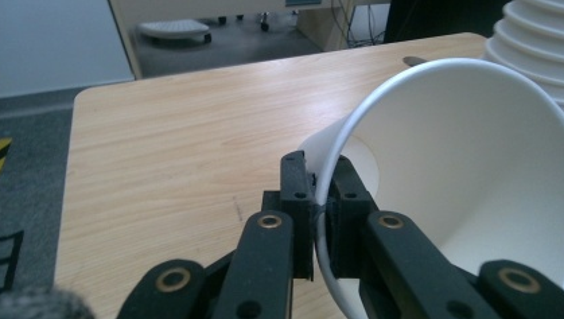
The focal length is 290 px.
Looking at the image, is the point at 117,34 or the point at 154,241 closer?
the point at 154,241

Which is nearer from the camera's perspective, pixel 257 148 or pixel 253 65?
pixel 257 148

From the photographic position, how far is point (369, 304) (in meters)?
0.071

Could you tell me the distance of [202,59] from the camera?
1.717 m

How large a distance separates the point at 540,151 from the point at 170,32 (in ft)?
6.476

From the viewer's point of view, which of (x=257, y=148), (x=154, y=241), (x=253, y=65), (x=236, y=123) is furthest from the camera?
(x=253, y=65)

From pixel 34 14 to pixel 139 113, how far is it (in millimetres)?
1157

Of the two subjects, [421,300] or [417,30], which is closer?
[421,300]

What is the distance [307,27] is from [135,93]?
183.0cm

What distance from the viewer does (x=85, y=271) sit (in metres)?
0.227

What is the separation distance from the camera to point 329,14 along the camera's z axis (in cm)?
173.0

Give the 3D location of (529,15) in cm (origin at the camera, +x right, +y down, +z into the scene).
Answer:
(17.1, -10.0, 20.1)

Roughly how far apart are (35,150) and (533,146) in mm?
1578

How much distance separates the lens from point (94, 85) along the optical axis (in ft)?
4.477

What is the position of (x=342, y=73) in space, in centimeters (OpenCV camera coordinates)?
(10.0, -14.3, 48.5)

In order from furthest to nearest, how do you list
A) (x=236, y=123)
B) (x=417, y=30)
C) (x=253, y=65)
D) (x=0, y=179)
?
(x=417, y=30) → (x=0, y=179) → (x=253, y=65) → (x=236, y=123)

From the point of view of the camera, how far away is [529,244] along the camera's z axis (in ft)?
0.413

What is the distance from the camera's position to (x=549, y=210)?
4.70 inches

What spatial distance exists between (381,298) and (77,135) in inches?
15.04

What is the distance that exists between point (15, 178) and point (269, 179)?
1292 mm

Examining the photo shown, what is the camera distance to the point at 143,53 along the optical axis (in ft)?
5.705

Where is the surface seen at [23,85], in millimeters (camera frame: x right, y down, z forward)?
(-1112, -318, 1245)

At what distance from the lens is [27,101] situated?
1.307 meters
